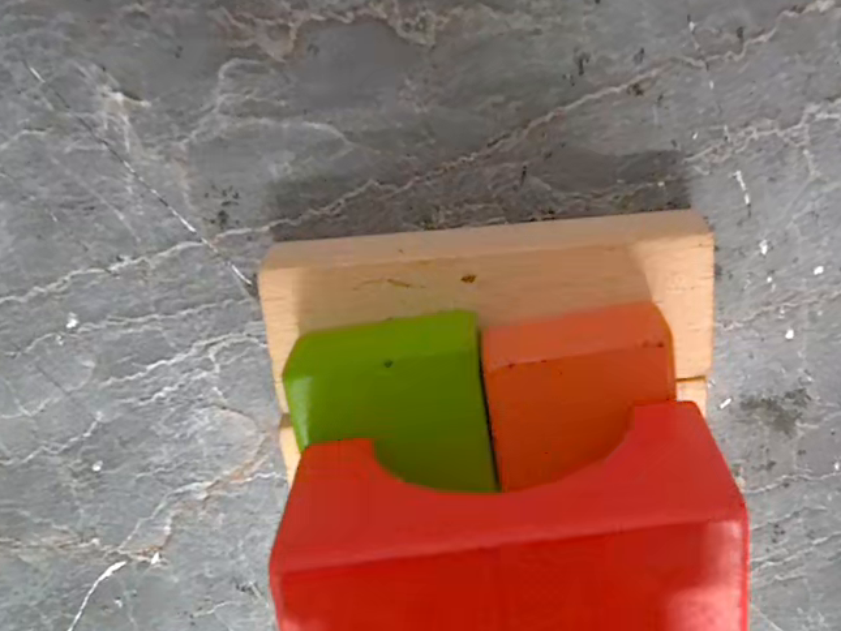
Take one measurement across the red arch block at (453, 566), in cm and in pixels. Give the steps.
Real size ~ 5.9 cm
Edge pixels: (272, 577), (748, 549)
Apparent size = sqrt((748 - 272)**2 + (577 - 549)**2) = 477 px
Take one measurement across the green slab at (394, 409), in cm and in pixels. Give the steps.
Real size ~ 2.9 cm
Edge pixels: (292, 422), (484, 399)
Apparent size = sqrt((484 - 292)**2 + (422 - 399)**2) = 193 px
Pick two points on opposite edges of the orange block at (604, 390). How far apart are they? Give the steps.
Real size ~ 2.9 cm
Edge pixels: (488, 410), (674, 379)
Apparent size = sqrt((674 - 488)**2 + (410 - 379)**2) = 189 px
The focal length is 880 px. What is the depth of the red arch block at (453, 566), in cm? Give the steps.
Distance from the camera = focal length * real size / apparent size = 880 * 5.9 / 477 = 10.9 cm
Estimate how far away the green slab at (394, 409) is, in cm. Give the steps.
Distance from the camera = focal length * real size / apparent size = 880 * 2.9 / 193 = 13.2 cm
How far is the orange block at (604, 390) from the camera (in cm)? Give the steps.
Distance from the camera = focal length * real size / apparent size = 880 * 2.9 / 189 = 13.5 cm
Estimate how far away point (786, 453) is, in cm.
17.6
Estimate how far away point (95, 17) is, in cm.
14.0
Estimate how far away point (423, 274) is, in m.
0.143
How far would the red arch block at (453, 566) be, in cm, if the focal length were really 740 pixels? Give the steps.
Distance from the camera = focal length * real size / apparent size = 740 * 5.9 / 477 = 9.2 cm
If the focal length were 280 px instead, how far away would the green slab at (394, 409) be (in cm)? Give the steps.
Distance from the camera = focal length * real size / apparent size = 280 * 2.9 / 193 = 4.2 cm
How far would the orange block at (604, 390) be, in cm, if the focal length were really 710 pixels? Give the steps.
Distance from the camera = focal length * real size / apparent size = 710 * 2.9 / 189 = 10.9 cm
